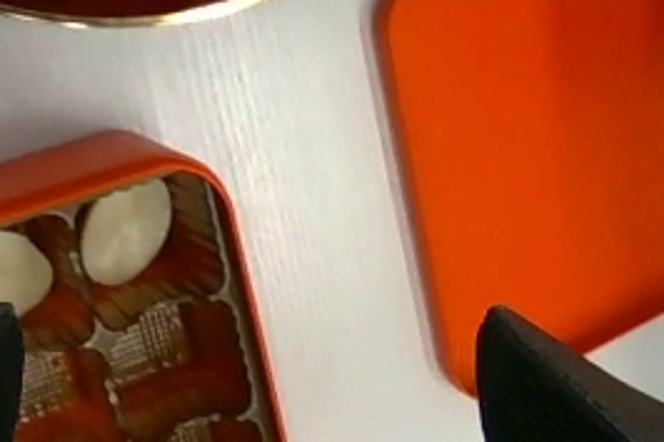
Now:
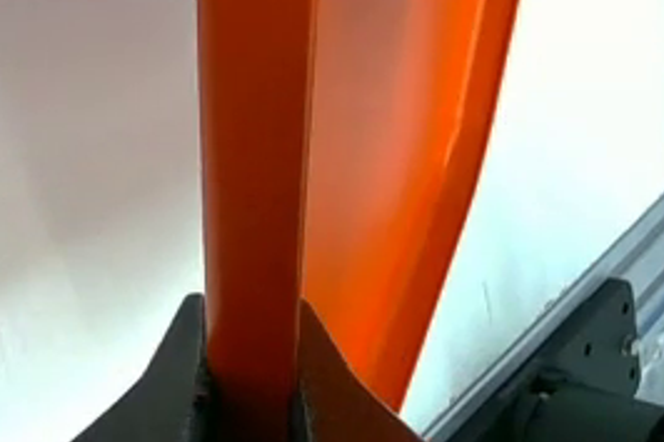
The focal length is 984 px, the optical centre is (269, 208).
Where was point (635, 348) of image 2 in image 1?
out of view
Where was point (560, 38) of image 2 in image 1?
out of view
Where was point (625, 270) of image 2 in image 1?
out of view
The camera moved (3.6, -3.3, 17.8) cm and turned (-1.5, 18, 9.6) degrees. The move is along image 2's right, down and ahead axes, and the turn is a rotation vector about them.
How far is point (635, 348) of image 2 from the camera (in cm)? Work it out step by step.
In image 1: out of view, so can't triangulate
Depth by eye: about 50.8 cm
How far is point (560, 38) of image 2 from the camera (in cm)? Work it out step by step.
In image 1: out of view, so can't triangulate
Depth by eye: about 43.7 cm
